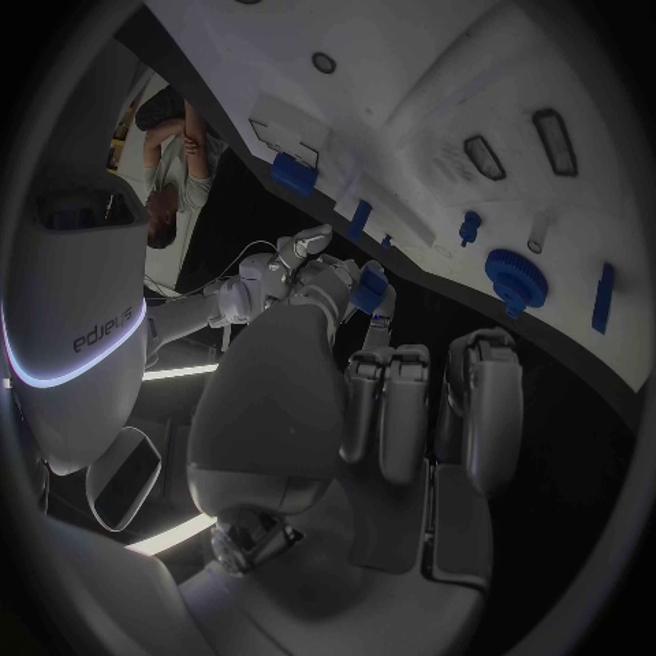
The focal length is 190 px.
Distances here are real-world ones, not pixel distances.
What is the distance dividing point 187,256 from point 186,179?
491 millimetres

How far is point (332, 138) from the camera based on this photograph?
129 mm

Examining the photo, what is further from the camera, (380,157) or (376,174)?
(376,174)

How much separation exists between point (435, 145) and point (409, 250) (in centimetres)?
25.2

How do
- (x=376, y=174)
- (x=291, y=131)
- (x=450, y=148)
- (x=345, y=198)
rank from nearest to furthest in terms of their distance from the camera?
(x=450, y=148)
(x=291, y=131)
(x=376, y=174)
(x=345, y=198)

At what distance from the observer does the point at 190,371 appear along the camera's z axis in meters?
1.94

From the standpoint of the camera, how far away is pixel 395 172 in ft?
0.42

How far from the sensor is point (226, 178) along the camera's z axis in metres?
0.90

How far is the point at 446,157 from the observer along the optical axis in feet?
0.23

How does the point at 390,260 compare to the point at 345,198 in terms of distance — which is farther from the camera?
the point at 390,260

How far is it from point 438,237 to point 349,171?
0.12 metres

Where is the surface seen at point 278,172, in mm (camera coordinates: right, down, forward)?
(-67, -159, 200)

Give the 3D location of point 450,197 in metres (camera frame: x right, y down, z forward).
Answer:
(0.082, -0.071, 0.098)

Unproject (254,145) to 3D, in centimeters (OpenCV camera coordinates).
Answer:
(-11.3, -22.0, 21.3)

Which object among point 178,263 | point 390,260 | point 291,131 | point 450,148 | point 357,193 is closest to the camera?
point 450,148

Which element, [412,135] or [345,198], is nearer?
[412,135]

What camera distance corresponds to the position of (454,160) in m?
0.07

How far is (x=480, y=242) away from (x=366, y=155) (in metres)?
0.12

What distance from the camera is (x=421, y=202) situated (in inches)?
5.69

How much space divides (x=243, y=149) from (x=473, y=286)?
436 millimetres

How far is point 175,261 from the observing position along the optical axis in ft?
3.22

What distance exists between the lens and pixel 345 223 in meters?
0.44

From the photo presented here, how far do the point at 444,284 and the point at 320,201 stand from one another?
307 mm
